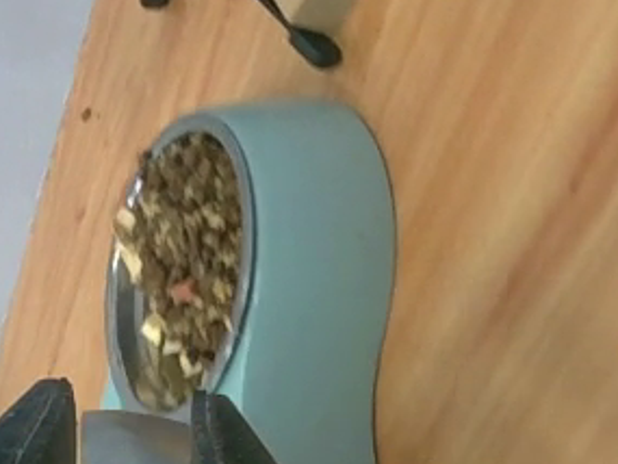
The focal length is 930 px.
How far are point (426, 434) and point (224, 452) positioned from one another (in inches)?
9.07

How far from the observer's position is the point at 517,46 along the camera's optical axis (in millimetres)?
322

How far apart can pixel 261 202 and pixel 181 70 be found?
0.210 metres

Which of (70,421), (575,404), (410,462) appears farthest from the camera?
(410,462)

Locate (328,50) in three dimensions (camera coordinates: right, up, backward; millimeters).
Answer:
(6, 75, -398)

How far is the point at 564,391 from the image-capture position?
0.942 ft

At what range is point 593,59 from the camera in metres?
0.296

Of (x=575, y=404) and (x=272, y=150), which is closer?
(x=575, y=404)

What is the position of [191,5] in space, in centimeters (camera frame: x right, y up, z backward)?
(-6.7, 12.6, -52.2)

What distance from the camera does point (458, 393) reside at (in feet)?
1.054

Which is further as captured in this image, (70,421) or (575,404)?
(575,404)

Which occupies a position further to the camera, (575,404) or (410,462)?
(410,462)

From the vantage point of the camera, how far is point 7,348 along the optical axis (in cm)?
72.6

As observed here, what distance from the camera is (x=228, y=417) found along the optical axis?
0.126 meters

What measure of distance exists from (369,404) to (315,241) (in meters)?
0.065

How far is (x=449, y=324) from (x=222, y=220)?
10.7 cm

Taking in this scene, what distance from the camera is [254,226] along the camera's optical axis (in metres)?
0.338

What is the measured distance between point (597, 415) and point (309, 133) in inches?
5.98

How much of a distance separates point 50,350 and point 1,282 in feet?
0.362

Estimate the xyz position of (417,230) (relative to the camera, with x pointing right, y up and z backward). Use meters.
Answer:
(0.038, 0.000, -0.349)

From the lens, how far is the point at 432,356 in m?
0.333

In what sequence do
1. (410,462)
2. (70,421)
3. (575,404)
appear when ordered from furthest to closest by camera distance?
(410,462)
(575,404)
(70,421)

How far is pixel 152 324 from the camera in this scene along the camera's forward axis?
41.9 centimetres
